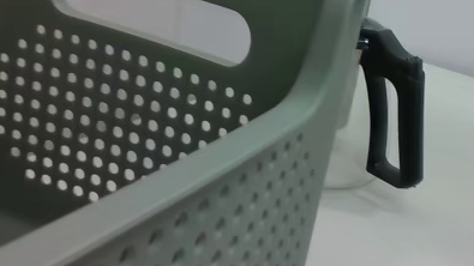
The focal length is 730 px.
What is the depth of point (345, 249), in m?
0.452
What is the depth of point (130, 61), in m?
0.362
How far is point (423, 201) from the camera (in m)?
0.532
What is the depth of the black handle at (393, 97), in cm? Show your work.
Real span ≈ 10.8 cm
Edges: (389, 30), (399, 187)
Span in the image = √((399 - 389)² + (187 - 30)²) = 157 px
Depth = focal length · real span / span in the image = 730 · 10.8 / 157 = 50.2 cm
